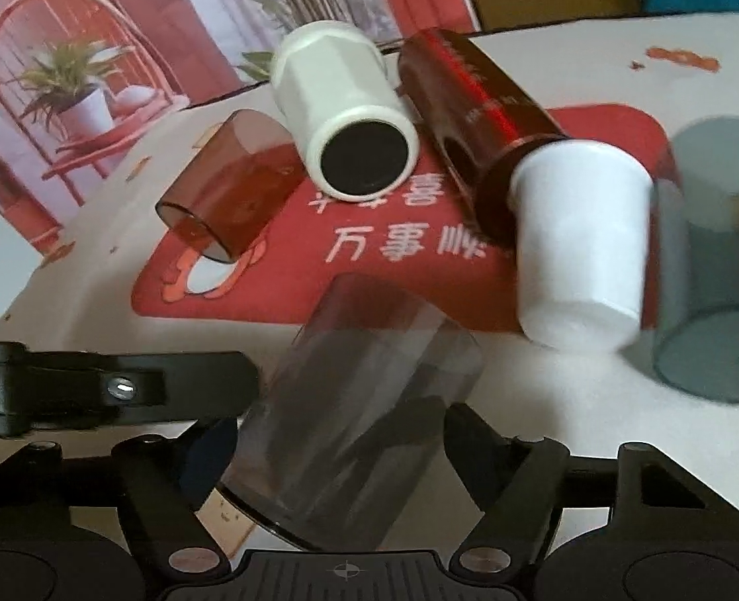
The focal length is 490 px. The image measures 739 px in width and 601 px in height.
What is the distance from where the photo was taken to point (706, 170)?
14.6 centimetres

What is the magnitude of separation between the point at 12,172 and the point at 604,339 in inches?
48.17

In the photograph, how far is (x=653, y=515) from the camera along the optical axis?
0.062 m

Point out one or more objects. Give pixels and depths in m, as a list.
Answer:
- white paper cup (578, 260): 0.162 m

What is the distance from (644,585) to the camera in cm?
4.7

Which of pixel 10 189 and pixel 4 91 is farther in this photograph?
pixel 10 189

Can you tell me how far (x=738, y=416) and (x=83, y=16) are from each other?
93.5 cm

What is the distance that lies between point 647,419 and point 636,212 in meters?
0.079

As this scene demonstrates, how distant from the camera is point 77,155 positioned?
0.878m

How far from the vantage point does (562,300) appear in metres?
0.161

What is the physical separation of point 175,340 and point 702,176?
0.299 metres

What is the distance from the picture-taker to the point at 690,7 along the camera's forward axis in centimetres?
31.7

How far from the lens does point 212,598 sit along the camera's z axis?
4.8 centimetres

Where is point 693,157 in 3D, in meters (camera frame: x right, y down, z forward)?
(0.125, -0.054, 0.154)

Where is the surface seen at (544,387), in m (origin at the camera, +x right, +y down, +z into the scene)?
(0.072, 0.035, 0.191)

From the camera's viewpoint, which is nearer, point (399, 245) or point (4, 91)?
point (399, 245)

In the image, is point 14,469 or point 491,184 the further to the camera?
point 491,184

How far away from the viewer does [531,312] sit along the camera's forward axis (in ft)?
0.575
